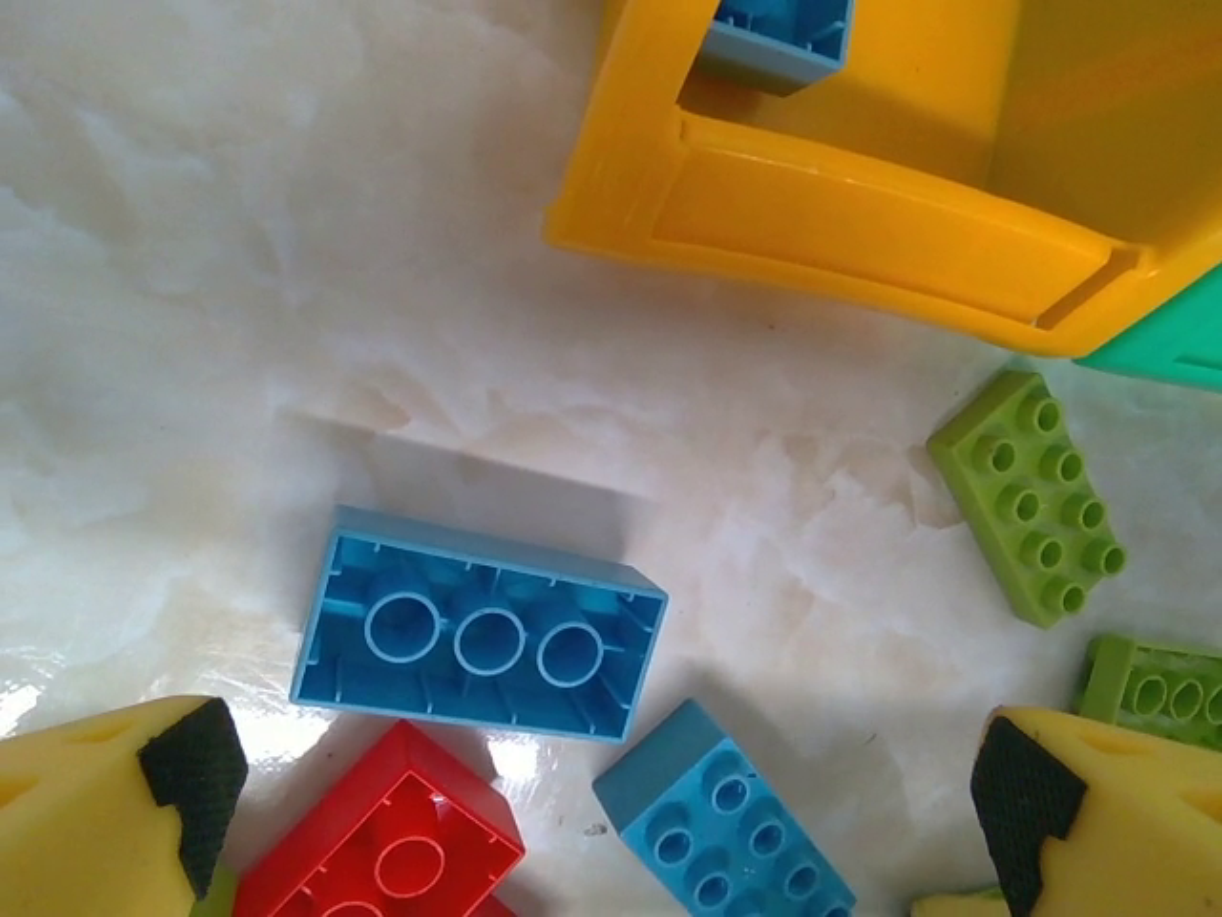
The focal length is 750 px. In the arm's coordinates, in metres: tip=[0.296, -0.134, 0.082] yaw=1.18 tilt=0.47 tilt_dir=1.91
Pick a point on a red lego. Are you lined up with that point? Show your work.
Red lego: pixel (409, 839)
Where the gripper would land: (509, 612)
Offset right in the image ~ -0.020 m
Offset up in the image ~ -0.042 m
Image right, in the arm's axes = (cos(yaw), sin(yaw)) = (cos(1.18), sin(1.18)) = (0.381, 0.925)
Image up, in the arm's axes = (-sin(yaw), cos(yaw)) = (-0.925, 0.381)
Move = offset right * image right + offset up * image up = -0.020 * (0.381, 0.925) + (-0.042) * (-0.925, 0.381) = (0.031, -0.035) m
Target = tip + move = (0.296, -0.134) + (0.031, -0.035) = (0.327, -0.169) m
Distance to move = sqrt(0.031**2 + (-0.035)**2) = 0.047 m
Lined up (within 0.02 m)? 0.047 >= 0.02, so no
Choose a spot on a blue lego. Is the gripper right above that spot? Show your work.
Blue lego: pixel (447, 625)
Where the gripper would land: (509, 612)
Offset right in the image ~ -0.011 m
Offset up in the image ~ -0.002 m
Image right, in the arm's axes = (cos(yaw), sin(yaw)) = (cos(1.18), sin(1.18)) = (0.381, 0.925)
Image up, in the arm's axes = (-sin(yaw), cos(yaw)) = (-0.925, 0.381)
Move = offset right * image right + offset up * image up = -0.011 * (0.381, 0.925) + (-0.002) * (-0.925, 0.381) = (-0.002, -0.011) m
Target = tip + move = (0.296, -0.134) + (-0.002, -0.011) = (0.294, -0.145) m
Distance to move = sqrt((-0.002)**2 + (-0.011)**2) = 0.011 m
Lined up (within 0.02 m)? 0.011 < 0.02, so yes
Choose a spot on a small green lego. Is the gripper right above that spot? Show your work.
Small green lego: pixel (1012, 467)
Where the gripper would land: (509, 612)
Offset right in the image ~ 0.125 m
Offset up in the image ~ 0.021 m
Image right, in the arm's axes = (cos(yaw), sin(yaw)) = (cos(1.18), sin(1.18)) = (0.381, 0.925)
Image up, in the arm's axes = (-sin(yaw), cos(yaw)) = (-0.925, 0.381)
Move = offset right * image right + offset up * image up = 0.125 * (0.381, 0.925) + 0.021 * (-0.925, 0.381) = (0.028, 0.124) m
Target = tip + move = (0.296, -0.134) + (0.028, 0.124) = (0.324, -0.010) m
Distance to move = sqrt(0.028**2 + 0.124**2) = 0.127 m
Lined up (within 0.02 m)? 0.127 >= 0.02, so no
